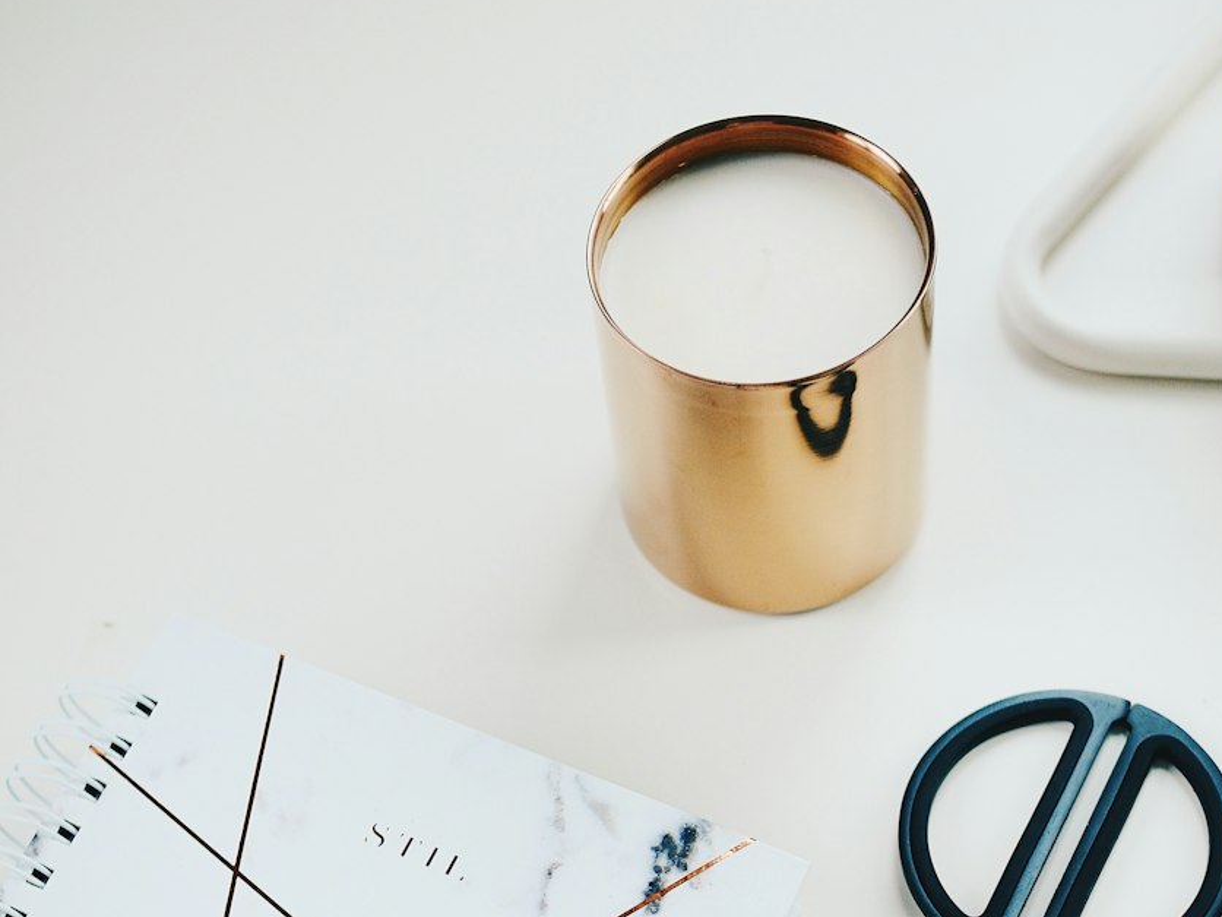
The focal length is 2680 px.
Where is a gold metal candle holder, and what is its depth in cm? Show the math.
Pixel: (779, 439)
Edge pixels: (753, 116), (779, 610)
Size in pixels = √((779 - 753)² + (610 - 116)²) = 495 px
Physical size ≈ 11.3 cm
Depth = focal length × physical size / size in pixels = 2680 × 11.3 / 495 = 61.2 cm
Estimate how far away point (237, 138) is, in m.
0.754
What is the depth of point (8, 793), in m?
0.651
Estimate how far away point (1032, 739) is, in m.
0.650
